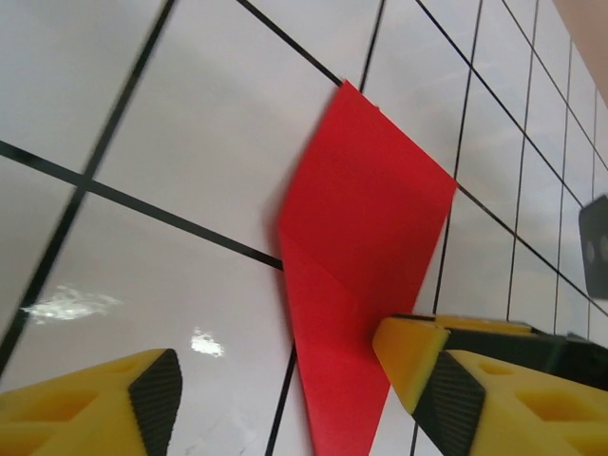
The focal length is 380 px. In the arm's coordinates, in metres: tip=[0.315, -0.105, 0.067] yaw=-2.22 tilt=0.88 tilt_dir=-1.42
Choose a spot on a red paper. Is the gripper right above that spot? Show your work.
Red paper: at (368, 201)
Going straight down, the gripper lands at: (204, 338)
Offset right in the picture ≈ 0.088 m
Offset up in the picture ≈ 0.062 m
Picture right, in the arm's axes = (cos(yaw), sin(yaw)) = (cos(-2.22), sin(-2.22)) = (-0.605, -0.797)
Picture up, in the arm's axes = (-sin(yaw), cos(yaw)) = (0.797, -0.605)
Move = offset right × picture right + offset up × picture up = 0.088 × (-0.605, -0.797) + 0.062 × (0.797, -0.605) = (-0.004, -0.108) m
New position = tip + move = (0.315, -0.105) + (-0.004, -0.108) = (0.311, -0.213) m
Length of the move = √((-0.004)² + (-0.108)²) = 0.108 m
Lined up (within 0.02 m)? 0.108 ≥ 0.02, so no
